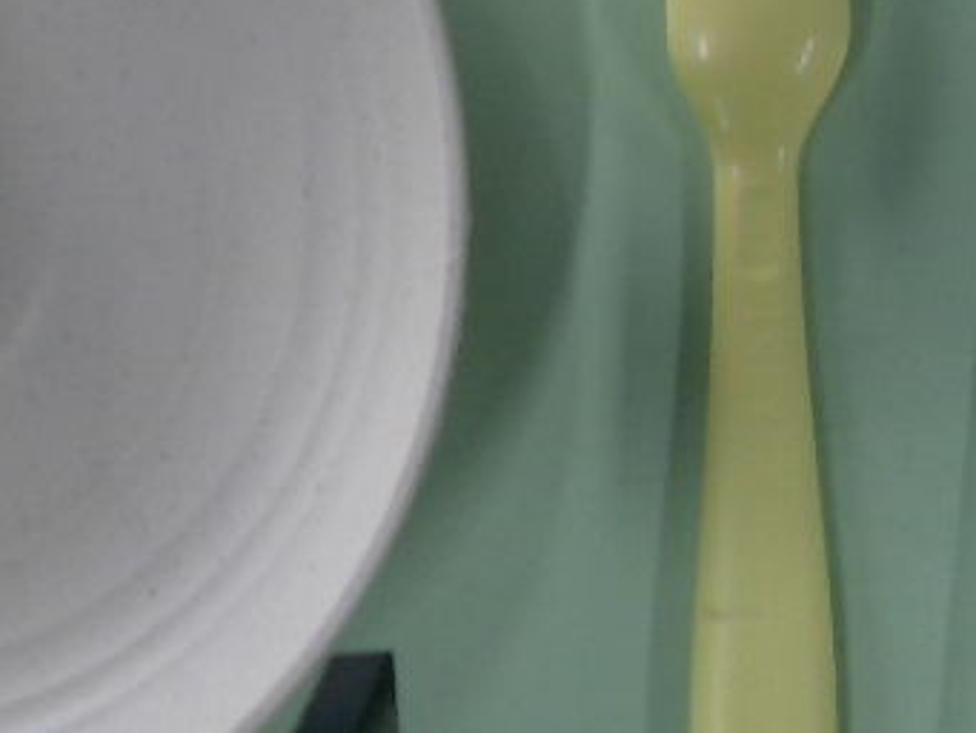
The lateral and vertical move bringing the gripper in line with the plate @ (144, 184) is 82 millimetres to the left and 59 millimetres up.
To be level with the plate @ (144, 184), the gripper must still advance 37 millimetres.
